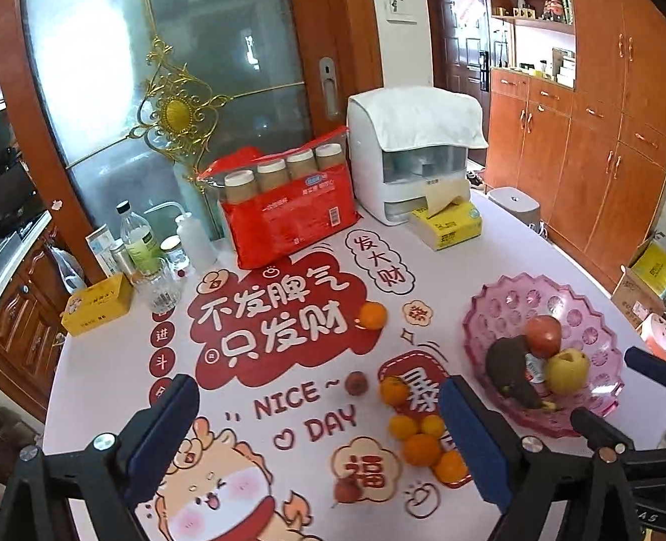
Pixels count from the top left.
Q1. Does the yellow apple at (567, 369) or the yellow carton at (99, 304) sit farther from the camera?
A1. The yellow carton

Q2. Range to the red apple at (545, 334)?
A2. 14.3 in

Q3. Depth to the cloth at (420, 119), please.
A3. 21.3 in

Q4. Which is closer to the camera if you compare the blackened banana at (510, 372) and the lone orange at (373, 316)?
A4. The blackened banana

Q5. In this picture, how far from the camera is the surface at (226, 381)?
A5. 16.7 in

